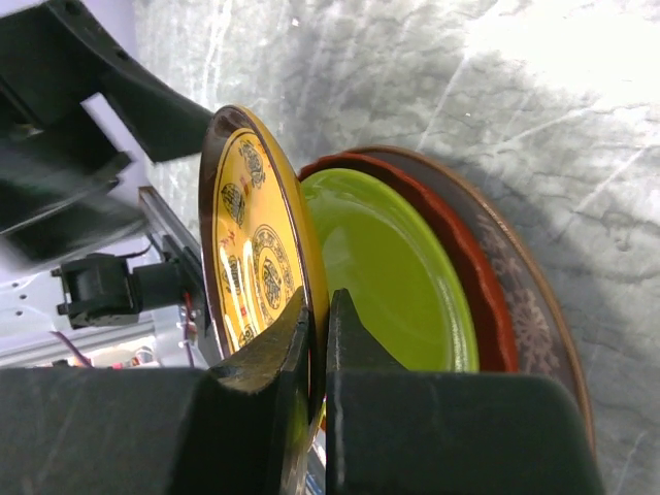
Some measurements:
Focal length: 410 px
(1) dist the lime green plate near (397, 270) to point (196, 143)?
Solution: 150 millimetres
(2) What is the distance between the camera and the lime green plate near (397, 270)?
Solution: 176 millimetres
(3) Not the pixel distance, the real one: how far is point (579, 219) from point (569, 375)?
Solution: 53 millimetres
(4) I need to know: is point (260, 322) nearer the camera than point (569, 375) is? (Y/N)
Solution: N
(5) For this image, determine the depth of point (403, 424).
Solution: 31 millimetres
